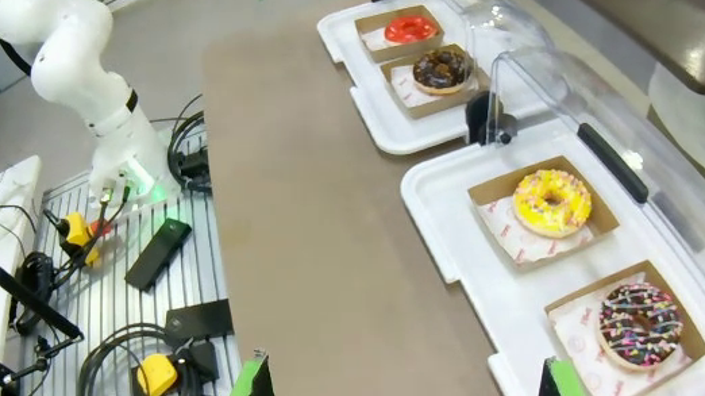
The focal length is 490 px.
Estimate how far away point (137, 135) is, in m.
0.87
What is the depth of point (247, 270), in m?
0.61
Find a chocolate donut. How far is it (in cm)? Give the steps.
Location: (442, 73)
Edges: (413, 71), (469, 71)
Apparent size = 469 − 413 = 56 px
Real size ≈ 8.9 cm
Distance from the camera = focal length × real size / apparent size = 490 × 8.9 / 56 = 77.9 cm
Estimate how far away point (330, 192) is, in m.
0.67
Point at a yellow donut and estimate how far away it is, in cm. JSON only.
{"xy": [550, 202], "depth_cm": 57.2}
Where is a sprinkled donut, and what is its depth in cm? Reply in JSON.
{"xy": [640, 316], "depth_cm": 45.2}
